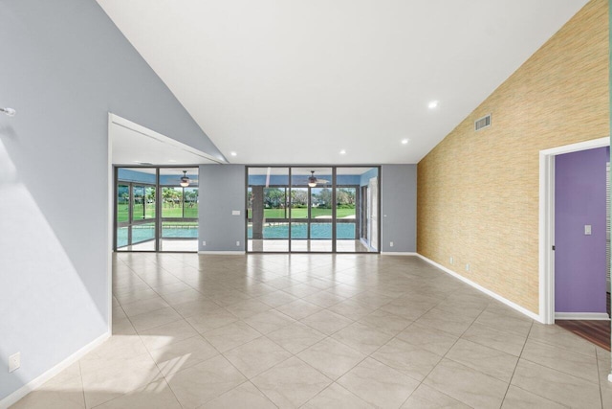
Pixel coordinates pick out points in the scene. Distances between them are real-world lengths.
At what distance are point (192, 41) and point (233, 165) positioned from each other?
428cm

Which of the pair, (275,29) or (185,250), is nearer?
(275,29)

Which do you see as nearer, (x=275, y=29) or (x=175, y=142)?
(x=275, y=29)

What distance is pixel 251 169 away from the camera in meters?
7.47

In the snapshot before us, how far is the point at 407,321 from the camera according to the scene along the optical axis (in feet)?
10.3

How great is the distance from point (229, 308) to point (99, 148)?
2.45 metres

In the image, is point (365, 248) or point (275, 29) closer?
point (275, 29)

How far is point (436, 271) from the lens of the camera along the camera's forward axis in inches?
218

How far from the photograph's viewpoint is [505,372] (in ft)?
7.15

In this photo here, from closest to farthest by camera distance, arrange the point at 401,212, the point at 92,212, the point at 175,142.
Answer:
the point at 92,212 < the point at 175,142 < the point at 401,212

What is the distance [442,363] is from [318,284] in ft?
8.29

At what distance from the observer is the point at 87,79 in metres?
2.48

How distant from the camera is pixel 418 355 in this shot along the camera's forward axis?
7.91ft

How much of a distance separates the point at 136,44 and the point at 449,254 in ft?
20.7

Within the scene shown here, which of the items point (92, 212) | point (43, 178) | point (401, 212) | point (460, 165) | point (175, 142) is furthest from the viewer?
point (401, 212)

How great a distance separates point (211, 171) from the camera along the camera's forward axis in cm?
721

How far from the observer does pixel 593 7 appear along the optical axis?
8.71ft

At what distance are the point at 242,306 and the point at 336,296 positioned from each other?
4.66ft

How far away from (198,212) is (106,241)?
451 centimetres

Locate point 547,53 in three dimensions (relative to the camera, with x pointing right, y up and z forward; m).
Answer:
(2.95, 1.85, 3.12)

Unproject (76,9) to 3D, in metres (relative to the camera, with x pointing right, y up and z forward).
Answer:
(-2.13, 1.80, 2.36)

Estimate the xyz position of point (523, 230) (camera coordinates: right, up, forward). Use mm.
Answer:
(2956, -351, 3473)

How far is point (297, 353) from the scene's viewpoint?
244 centimetres
